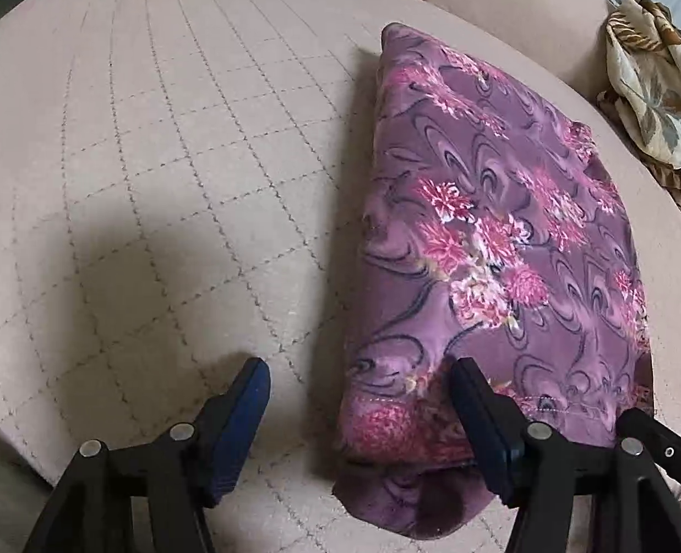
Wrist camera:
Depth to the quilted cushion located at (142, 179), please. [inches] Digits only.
5.6
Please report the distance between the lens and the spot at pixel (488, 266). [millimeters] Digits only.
131
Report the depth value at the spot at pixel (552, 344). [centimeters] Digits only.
13.1
